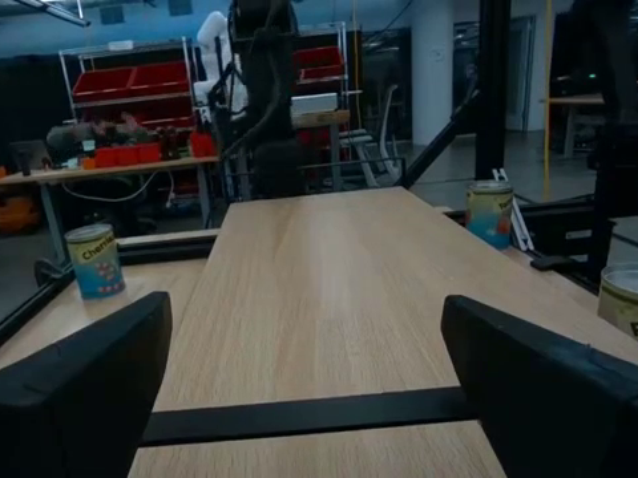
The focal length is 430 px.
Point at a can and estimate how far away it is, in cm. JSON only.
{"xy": [93, 251], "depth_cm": 63.1}
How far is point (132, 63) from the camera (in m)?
4.473
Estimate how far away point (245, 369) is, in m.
0.186
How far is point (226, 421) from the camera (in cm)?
15.8
